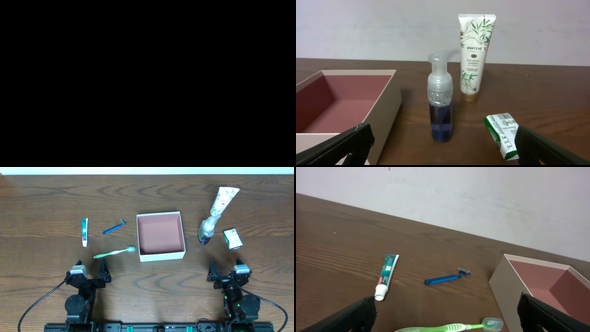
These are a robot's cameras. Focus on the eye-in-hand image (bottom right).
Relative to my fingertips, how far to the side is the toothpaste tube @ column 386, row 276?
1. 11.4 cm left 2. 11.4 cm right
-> 1.
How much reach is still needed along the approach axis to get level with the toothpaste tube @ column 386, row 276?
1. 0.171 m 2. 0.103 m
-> 1.
